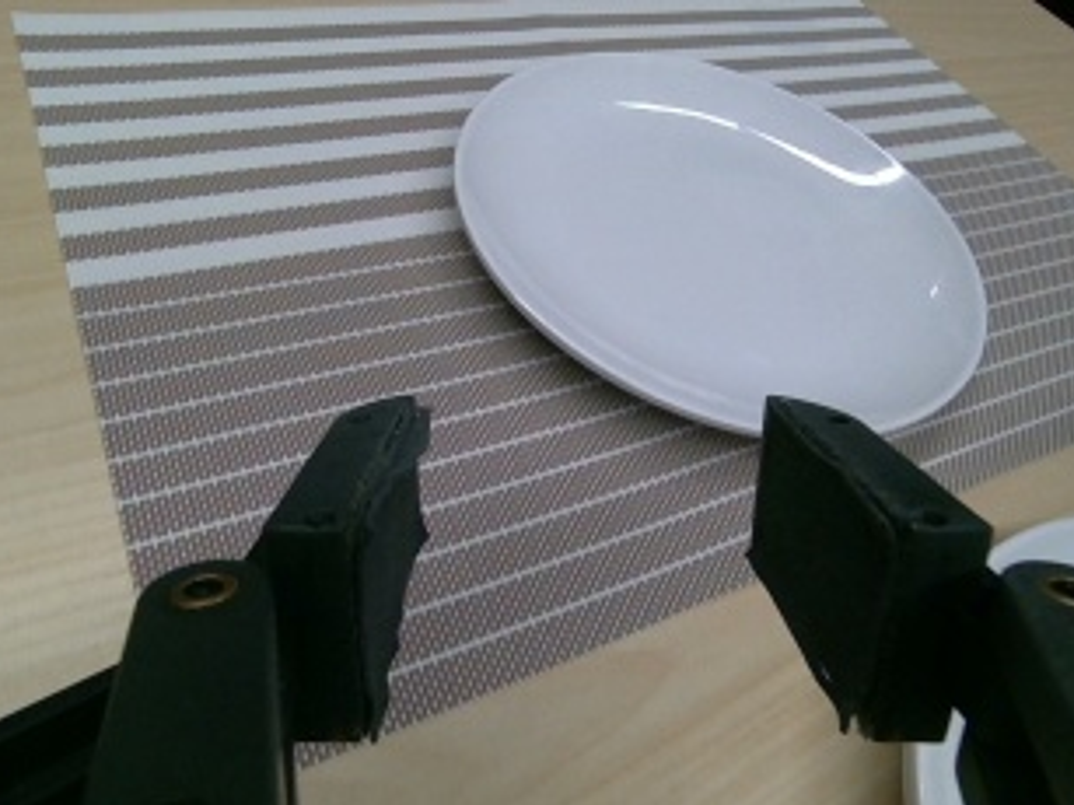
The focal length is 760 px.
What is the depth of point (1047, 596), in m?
0.07
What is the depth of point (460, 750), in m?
0.17
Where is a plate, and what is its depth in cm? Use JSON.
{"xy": [715, 243], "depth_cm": 29.0}
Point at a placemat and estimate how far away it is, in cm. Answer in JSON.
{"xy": [285, 288], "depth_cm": 23.7}
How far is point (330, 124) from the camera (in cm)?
28.9
